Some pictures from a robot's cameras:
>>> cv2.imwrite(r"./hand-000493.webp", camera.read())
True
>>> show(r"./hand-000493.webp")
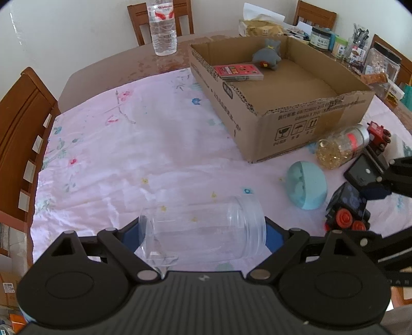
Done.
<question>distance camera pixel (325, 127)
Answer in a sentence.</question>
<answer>From the lens, pixel (325, 127) is about 0.216 m away.</answer>
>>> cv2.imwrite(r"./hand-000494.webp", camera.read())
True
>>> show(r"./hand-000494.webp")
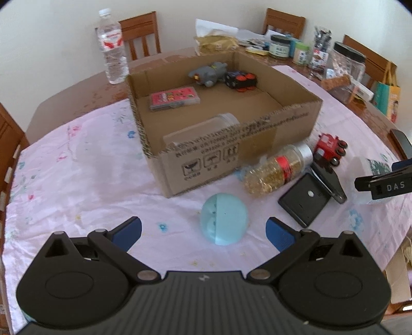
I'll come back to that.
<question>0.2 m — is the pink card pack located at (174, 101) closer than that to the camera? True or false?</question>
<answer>False.</answer>
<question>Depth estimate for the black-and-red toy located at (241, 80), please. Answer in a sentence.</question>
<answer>The photo places the black-and-red toy located at (241, 80) at a depth of 0.326 m.</answer>
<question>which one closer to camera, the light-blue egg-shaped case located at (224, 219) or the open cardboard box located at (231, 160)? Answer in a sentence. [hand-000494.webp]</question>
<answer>Between the light-blue egg-shaped case located at (224, 219) and the open cardboard box located at (231, 160), the one more in the foreground is the light-blue egg-shaped case.</answer>
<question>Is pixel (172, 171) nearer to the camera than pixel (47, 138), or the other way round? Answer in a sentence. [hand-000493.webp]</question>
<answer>Looking at pixel (47, 138) and pixel (172, 171), the camera sits closer to pixel (172, 171).</answer>
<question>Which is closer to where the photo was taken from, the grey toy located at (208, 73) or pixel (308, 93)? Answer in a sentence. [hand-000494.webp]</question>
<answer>When the grey toy located at (208, 73) and pixel (308, 93) are compared by distance to the camera, the closer is pixel (308, 93).</answer>
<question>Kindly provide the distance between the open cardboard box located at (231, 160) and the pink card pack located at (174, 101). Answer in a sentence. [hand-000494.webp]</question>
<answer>The actual distance between the open cardboard box located at (231, 160) and the pink card pack located at (174, 101) is close to 0.165 m.</answer>
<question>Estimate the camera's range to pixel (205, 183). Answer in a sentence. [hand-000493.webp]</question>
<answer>The camera is separated from pixel (205, 183) by 0.210 m.</answer>
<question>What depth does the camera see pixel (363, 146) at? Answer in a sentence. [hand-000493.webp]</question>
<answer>Pixel (363, 146) sits 0.194 m from the camera.</answer>
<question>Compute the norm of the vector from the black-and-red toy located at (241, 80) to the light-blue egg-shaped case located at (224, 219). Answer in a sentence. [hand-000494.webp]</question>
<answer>The light-blue egg-shaped case located at (224, 219) lies at a distance from the black-and-red toy located at (241, 80) of about 0.265 m.</answer>
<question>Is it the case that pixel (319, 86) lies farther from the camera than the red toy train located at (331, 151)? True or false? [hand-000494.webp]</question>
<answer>True.</answer>
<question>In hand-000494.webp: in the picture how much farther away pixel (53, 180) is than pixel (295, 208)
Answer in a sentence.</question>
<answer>Subtracting the depth of pixel (295, 208) from that of pixel (53, 180) gives 0.041 m.</answer>
